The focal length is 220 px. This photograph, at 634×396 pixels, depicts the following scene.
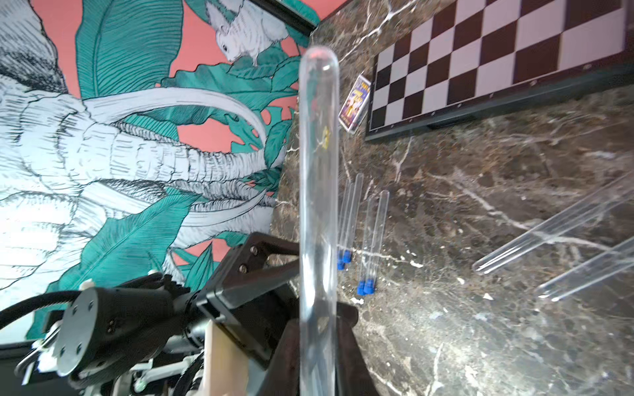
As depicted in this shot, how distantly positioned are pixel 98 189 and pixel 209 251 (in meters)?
0.330

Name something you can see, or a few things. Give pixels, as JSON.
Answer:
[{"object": "held tube", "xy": [317, 179]}]

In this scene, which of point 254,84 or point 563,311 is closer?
point 563,311

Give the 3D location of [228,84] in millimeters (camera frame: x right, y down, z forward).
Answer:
(-257, -334, 666)

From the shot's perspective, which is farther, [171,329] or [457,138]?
[457,138]

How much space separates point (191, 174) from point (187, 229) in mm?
164

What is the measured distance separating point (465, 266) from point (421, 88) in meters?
0.224

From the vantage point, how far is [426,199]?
0.312 m

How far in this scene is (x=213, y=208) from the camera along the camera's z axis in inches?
28.57

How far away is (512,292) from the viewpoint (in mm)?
223

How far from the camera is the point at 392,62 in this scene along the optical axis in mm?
358

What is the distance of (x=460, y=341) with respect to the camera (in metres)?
0.255

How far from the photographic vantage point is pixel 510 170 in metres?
0.237

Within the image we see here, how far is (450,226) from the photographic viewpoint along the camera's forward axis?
28.1cm

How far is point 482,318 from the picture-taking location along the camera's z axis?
0.242m

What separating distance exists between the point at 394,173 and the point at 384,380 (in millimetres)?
295

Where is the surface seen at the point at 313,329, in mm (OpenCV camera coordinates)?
(0, 44, 83)

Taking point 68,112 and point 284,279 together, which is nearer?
point 284,279
